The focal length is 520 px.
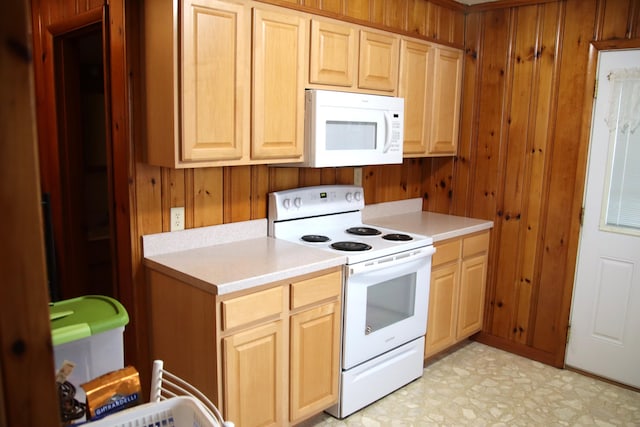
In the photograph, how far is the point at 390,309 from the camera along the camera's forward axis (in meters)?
2.90

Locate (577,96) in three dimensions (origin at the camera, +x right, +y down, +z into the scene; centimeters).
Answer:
(159, -72, 322)

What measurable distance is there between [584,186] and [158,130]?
99.8 inches

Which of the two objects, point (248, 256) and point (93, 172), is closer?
point (248, 256)

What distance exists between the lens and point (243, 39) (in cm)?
234

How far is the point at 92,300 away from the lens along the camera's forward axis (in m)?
1.57

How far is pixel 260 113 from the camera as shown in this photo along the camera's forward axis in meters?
2.46

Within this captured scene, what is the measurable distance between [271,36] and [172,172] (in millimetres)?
797

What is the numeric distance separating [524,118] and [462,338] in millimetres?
1543

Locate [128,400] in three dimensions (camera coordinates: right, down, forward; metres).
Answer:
(-0.46, 0.45, 1.25)

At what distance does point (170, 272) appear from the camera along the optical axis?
2285 millimetres

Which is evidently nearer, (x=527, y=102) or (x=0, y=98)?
(x=0, y=98)

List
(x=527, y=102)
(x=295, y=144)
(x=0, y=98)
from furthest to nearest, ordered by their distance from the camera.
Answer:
(x=527, y=102) > (x=295, y=144) > (x=0, y=98)

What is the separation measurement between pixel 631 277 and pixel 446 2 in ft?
6.85

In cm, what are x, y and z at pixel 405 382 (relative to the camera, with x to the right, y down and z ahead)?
(51, 100, 309)

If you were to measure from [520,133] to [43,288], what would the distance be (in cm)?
336

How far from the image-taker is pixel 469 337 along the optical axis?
3.88 metres

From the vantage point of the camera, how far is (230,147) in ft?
7.77

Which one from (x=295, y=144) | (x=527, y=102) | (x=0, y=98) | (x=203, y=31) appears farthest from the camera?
(x=527, y=102)

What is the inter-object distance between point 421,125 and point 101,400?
8.80ft

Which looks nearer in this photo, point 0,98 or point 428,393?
point 0,98

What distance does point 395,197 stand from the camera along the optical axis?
380cm

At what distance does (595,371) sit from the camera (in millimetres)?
3311
